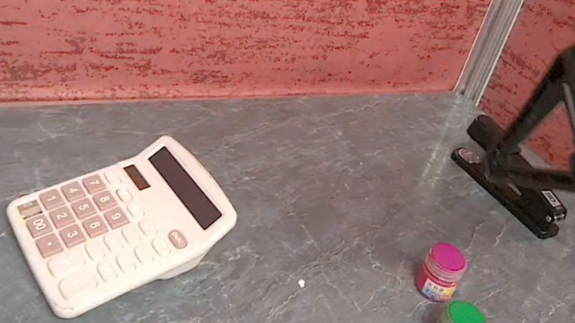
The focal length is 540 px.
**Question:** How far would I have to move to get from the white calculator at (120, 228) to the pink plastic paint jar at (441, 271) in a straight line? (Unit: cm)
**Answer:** 26.4 cm.

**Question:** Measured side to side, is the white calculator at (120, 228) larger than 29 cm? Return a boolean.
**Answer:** False

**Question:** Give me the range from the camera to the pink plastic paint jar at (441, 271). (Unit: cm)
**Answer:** 45.7 cm.

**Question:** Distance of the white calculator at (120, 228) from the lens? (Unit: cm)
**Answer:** 41.6 cm.

